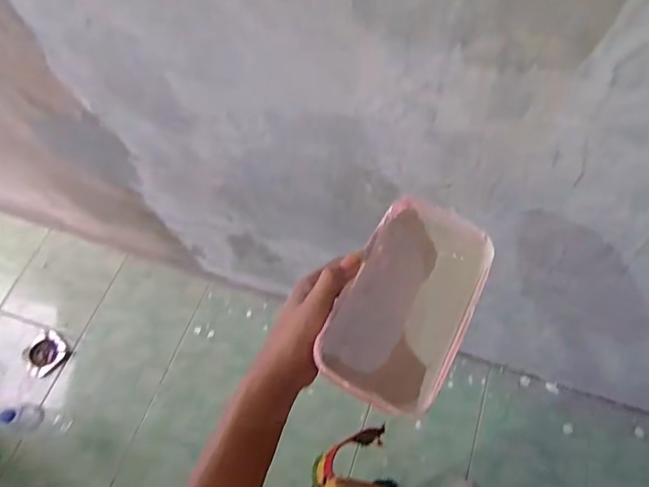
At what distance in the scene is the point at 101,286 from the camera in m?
1.73

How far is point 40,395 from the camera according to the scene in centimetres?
155.7

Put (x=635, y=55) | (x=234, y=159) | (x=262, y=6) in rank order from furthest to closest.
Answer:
(x=234, y=159) > (x=262, y=6) > (x=635, y=55)

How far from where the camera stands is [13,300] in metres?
1.71

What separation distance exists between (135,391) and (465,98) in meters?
1.34

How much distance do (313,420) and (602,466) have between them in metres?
0.79

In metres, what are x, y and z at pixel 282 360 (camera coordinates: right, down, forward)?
(-0.034, 0.098, 0.434)

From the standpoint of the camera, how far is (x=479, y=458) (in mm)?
1359

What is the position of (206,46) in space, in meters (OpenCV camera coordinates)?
(-0.147, -0.249, 0.634)

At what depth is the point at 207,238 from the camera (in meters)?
1.33

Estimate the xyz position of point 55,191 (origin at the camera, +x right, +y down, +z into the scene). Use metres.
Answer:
(-0.751, -0.150, 1.475)

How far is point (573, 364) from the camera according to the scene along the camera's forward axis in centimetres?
116.1

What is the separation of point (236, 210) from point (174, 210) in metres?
0.19

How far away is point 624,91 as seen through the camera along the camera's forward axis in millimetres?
453

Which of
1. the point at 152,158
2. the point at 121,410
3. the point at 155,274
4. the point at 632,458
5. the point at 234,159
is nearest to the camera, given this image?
the point at 234,159

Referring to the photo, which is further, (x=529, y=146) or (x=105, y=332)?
(x=105, y=332)

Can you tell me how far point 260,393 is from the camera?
0.44 meters

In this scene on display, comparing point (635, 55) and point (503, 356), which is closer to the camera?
point (635, 55)

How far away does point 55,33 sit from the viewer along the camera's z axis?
0.74m

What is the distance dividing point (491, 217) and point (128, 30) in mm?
564

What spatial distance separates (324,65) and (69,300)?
145.3 cm

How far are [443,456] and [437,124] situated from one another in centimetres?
107.3

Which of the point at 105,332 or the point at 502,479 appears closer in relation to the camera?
the point at 502,479
